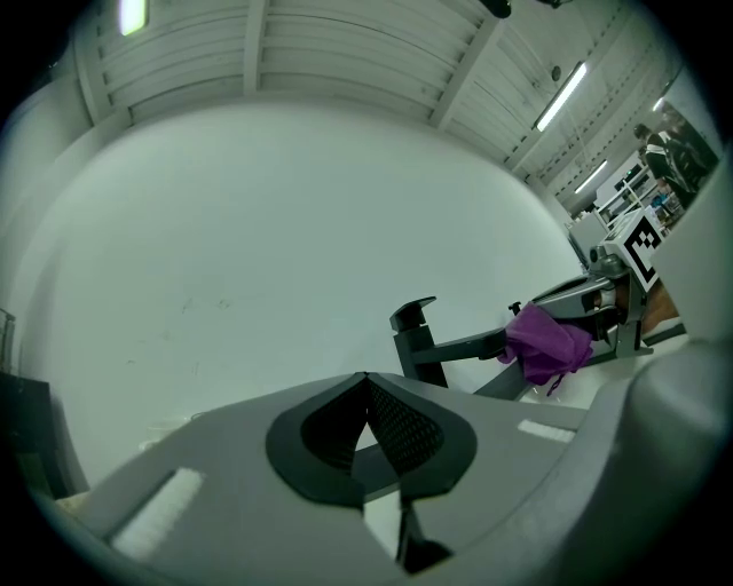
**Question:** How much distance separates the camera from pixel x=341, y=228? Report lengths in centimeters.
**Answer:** 35.5 centimetres

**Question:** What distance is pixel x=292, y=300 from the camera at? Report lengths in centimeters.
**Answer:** 26.4 centimetres

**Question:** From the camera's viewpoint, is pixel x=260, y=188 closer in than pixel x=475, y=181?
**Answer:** yep

